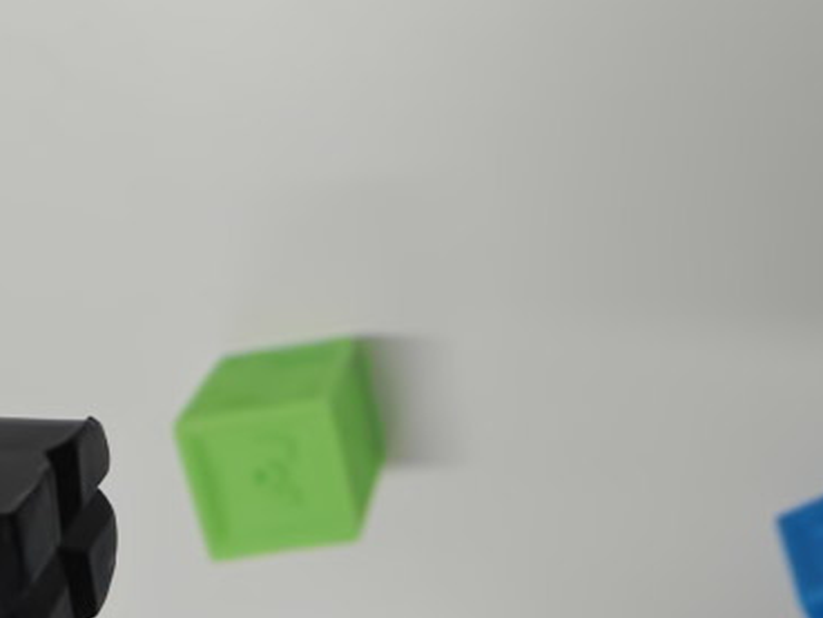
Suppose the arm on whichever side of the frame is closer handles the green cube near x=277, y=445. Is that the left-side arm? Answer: yes
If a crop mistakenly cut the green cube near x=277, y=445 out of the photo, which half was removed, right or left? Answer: left
